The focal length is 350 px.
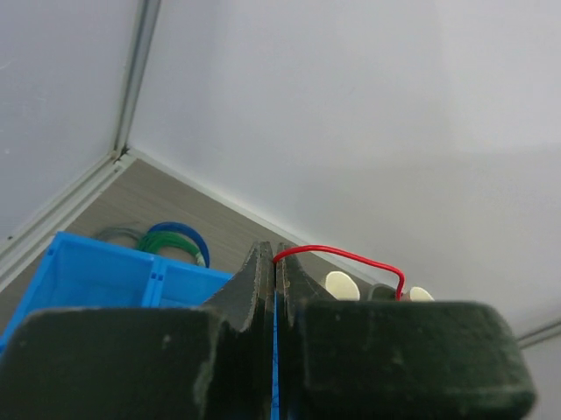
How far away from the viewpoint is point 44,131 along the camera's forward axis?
0.534m

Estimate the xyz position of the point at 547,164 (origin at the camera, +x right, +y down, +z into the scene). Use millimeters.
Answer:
(507, -91, 648)

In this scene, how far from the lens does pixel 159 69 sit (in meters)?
0.695

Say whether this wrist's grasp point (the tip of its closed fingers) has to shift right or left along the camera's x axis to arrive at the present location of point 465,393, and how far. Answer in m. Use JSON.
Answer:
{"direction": "right", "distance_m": 0.019}

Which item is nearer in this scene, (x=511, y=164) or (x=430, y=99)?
(x=430, y=99)

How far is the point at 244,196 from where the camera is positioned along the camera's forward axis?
855 millimetres

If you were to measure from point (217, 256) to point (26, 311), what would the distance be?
14.22 inches

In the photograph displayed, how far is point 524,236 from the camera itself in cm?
75.8

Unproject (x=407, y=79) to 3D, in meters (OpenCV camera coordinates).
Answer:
(0.223, -0.236, 0.608)

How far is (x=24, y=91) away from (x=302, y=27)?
433 millimetres

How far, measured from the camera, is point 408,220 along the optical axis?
31.42 inches

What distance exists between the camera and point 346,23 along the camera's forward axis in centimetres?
57.3

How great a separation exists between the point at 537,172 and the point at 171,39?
0.754 metres

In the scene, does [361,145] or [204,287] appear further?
[361,145]

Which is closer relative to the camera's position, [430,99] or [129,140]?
[430,99]

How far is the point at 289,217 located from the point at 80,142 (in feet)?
1.584

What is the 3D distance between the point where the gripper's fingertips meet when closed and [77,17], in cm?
51.0

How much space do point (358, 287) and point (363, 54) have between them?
0.549 m

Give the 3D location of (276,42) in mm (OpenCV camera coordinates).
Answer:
(-9, -305, 615)

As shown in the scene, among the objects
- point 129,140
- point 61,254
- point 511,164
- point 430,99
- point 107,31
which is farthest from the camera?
point 129,140

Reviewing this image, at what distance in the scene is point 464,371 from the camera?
0.100 ft

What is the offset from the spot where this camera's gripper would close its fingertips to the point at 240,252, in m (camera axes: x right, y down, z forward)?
(-0.087, 0.072, 0.619)

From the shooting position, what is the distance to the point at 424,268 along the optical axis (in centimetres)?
87.8

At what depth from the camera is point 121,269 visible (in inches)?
21.32

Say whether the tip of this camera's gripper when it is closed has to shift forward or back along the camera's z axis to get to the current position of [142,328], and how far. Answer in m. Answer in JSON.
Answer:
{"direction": "back", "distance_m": 0.116}

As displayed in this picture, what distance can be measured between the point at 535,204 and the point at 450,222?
0.535 feet

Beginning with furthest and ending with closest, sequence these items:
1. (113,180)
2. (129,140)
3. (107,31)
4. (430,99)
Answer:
(129,140), (113,180), (430,99), (107,31)
